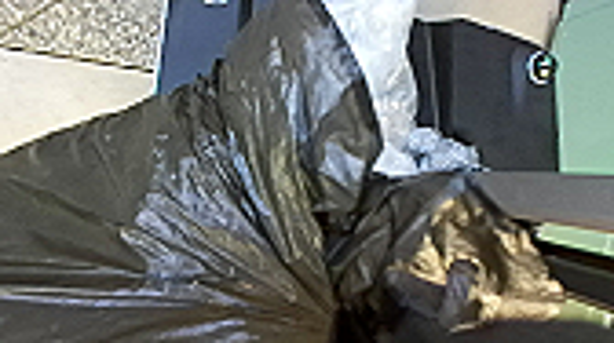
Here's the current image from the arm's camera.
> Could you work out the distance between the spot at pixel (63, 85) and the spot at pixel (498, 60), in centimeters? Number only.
78.4
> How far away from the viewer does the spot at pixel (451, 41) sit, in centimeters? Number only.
53.4
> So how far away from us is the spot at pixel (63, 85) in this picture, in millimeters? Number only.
628
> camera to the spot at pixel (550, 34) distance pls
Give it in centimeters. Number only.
88.7
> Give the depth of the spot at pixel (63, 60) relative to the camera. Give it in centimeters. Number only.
63.4
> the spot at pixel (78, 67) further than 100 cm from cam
Nope.
